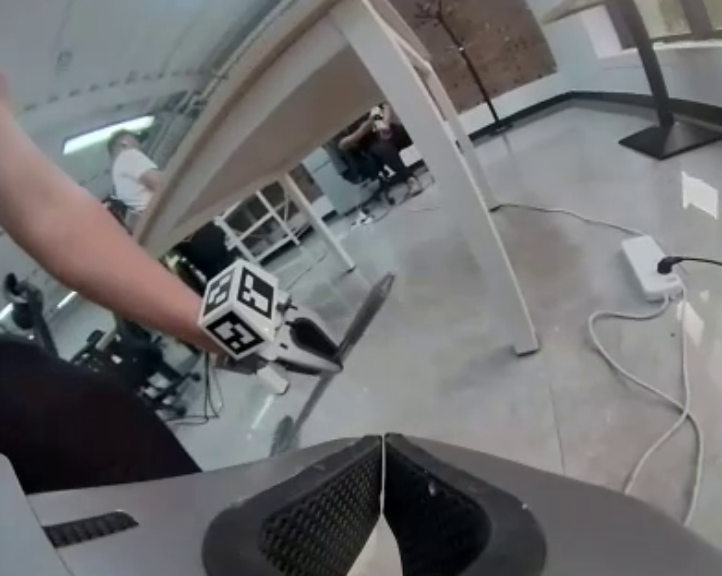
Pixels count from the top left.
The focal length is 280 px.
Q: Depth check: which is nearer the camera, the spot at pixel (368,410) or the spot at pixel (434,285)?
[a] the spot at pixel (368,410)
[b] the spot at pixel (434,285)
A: [a]
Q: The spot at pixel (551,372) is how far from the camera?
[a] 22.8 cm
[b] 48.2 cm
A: [b]
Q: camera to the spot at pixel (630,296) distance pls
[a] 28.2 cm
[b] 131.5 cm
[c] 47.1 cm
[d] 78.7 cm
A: [c]
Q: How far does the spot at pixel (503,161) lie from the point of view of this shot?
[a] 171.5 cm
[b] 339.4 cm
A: [a]
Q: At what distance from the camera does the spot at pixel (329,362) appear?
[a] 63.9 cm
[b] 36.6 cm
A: [b]
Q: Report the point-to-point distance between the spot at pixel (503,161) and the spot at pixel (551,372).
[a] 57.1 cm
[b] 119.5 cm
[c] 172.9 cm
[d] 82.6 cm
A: [c]
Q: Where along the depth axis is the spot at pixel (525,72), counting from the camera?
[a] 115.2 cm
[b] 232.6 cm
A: [b]
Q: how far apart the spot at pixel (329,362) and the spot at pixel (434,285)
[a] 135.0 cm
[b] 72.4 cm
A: [b]
